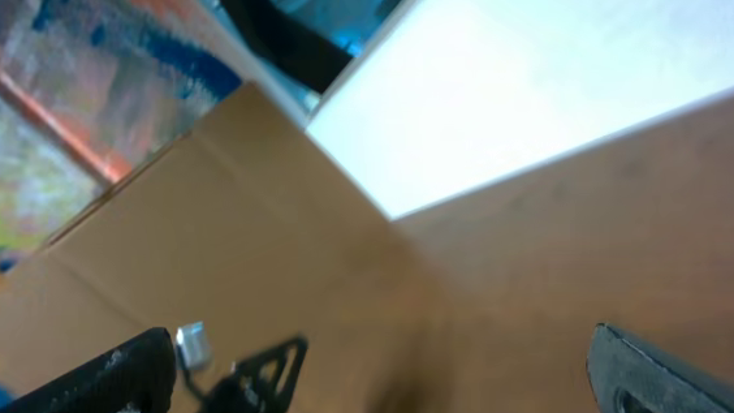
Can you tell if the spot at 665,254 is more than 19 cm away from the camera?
yep
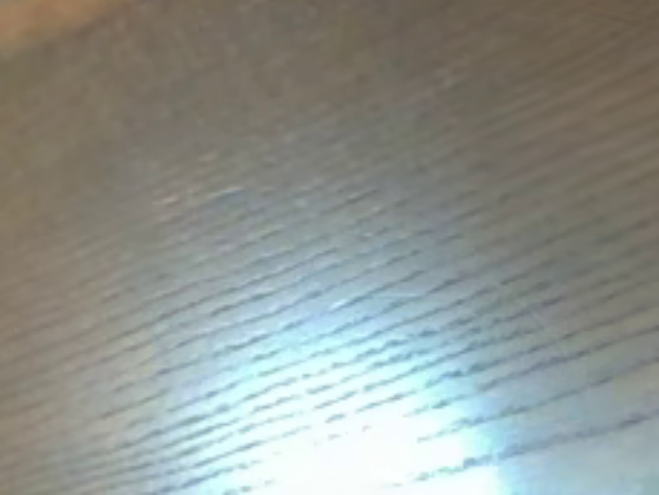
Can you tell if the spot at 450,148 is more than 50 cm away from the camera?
nope
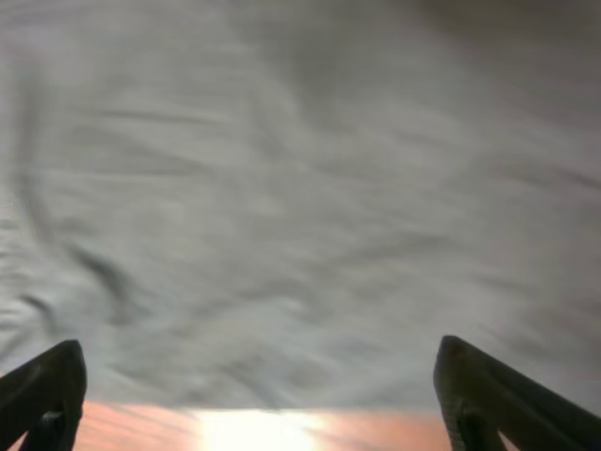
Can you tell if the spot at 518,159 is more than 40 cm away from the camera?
nope
